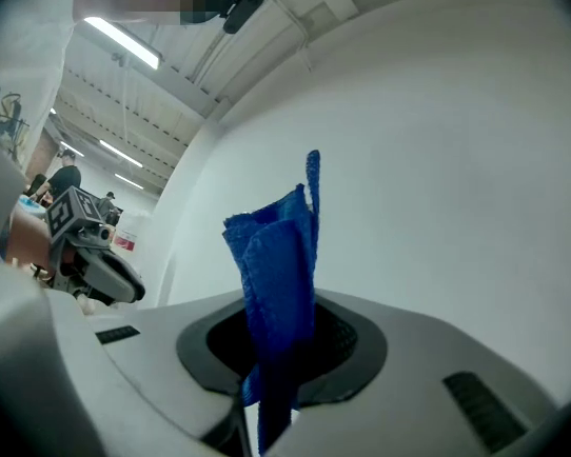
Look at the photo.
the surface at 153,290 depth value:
1243 millimeters
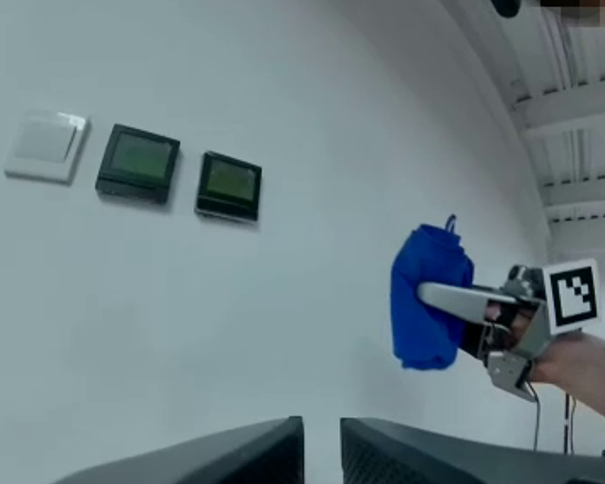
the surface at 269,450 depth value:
70 millimeters
